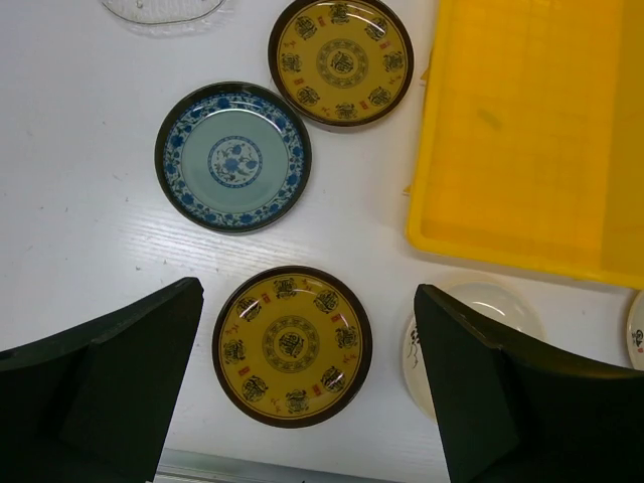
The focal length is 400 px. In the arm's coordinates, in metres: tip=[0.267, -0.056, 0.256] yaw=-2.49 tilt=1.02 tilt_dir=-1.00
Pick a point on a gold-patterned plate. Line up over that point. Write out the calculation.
Gold-patterned plate: at (292, 341)
Spot straight below the gripper: (288, 294)
Error right in the picture ≈ 0.004 m
Error up in the picture ≈ -0.046 m
Picture right, in the arm's axes = (cos(yaw), sin(yaw)) = (cos(-2.49), sin(-2.49)) = (-0.795, -0.606)
Picture up, in the arm's axes = (-sin(yaw), cos(yaw)) = (0.606, -0.795)
Move = error right * picture right + error up * picture up = 0.004 * (-0.795, -0.606) + (-0.046) * (0.606, -0.795) = (-0.031, 0.034) m
New position = tip + move = (0.267, -0.056) + (-0.031, 0.034) = (0.236, -0.022) m
Distance to move = sqrt((-0.031)^2 + 0.034^2) = 0.046 m
Lined up before the move (within 0.02 m)? 0.046 >= 0.02, so no
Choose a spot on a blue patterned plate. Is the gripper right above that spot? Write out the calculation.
Blue patterned plate: at (233, 153)
Spot straight below the gripper: (288, 294)
Error right in the picture ≈ -0.057 m
Error up in the picture ≈ 0.141 m
Picture right, in the arm's axes = (cos(yaw), sin(yaw)) = (cos(-2.49), sin(-2.49)) = (-0.795, -0.606)
Picture up, in the arm's axes = (-sin(yaw), cos(yaw)) = (0.606, -0.795)
Move = error right * picture right + error up * picture up = -0.057 * (-0.795, -0.606) + 0.141 * (0.606, -0.795) = (0.131, -0.078) m
New position = tip + move = (0.267, -0.056) + (0.131, -0.078) = (0.398, -0.134) m
Distance to move = sqrt(0.131^2 + (-0.078)^2) = 0.152 m
Lined up (within 0.02 m)? 0.152 >= 0.02, so no
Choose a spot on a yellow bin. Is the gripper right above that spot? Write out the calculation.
Yellow bin: at (528, 180)
Spot straight below the gripper: (288, 294)
Error right in the picture ≈ 0.257 m
Error up in the picture ≈ 0.123 m
Picture right, in the arm's axes = (cos(yaw), sin(yaw)) = (cos(-2.49), sin(-2.49)) = (-0.795, -0.606)
Picture up, in the arm's axes = (-sin(yaw), cos(yaw)) = (0.606, -0.795)
Move = error right * picture right + error up * picture up = 0.257 * (-0.795, -0.606) + 0.123 * (0.606, -0.795) = (-0.130, -0.254) m
New position = tip + move = (0.267, -0.056) + (-0.130, -0.254) = (0.137, -0.310) m
Distance to move = sqrt((-0.130)^2 + (-0.254)^2) = 0.285 m
Lined up (within 0.02 m)? 0.285 >= 0.02, so no
